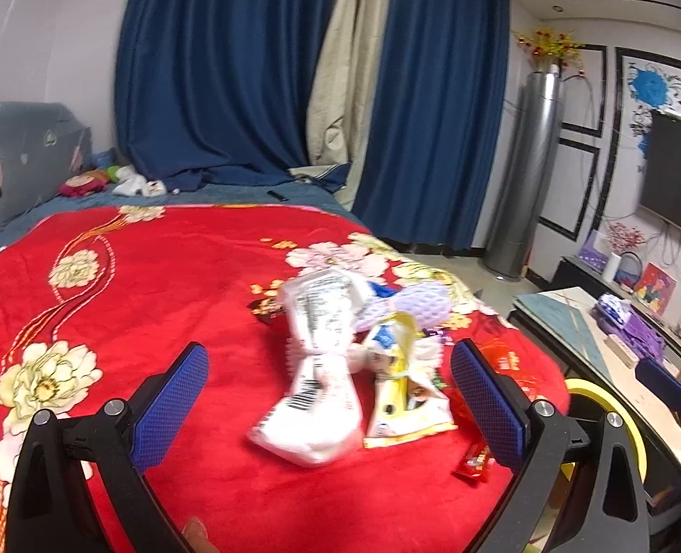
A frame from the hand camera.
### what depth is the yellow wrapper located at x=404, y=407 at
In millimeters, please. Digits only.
225

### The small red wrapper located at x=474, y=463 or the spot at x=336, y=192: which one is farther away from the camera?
spot at x=336, y=192

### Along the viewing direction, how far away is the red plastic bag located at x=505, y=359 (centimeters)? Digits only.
25.7

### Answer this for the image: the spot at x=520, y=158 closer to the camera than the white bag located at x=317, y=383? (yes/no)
no

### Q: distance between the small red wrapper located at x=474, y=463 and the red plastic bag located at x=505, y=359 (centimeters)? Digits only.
11.1

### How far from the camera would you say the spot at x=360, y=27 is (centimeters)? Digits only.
133.4

